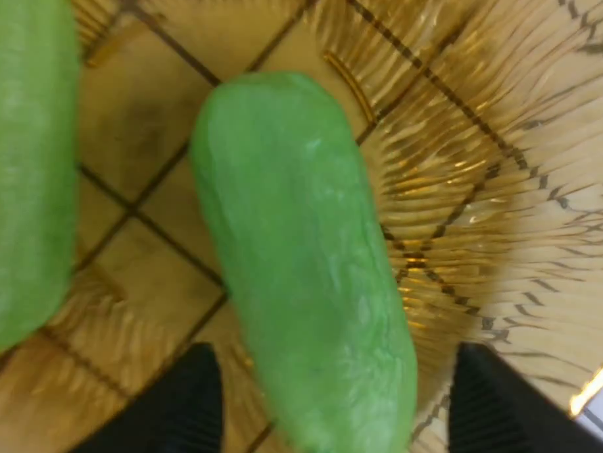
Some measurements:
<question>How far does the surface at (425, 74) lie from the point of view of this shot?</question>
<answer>I'd say 7.5 in.</answer>
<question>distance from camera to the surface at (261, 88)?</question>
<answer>Close to 6.0 in.</answer>
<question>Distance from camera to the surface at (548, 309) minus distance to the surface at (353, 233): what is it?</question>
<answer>I'd say 1.8 in.</answer>
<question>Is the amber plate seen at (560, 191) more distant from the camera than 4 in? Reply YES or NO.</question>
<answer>YES</answer>
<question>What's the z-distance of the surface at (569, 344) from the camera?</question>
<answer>Maybe 7.9 in.</answer>
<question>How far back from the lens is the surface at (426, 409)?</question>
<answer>Roughly 7.7 in.</answer>
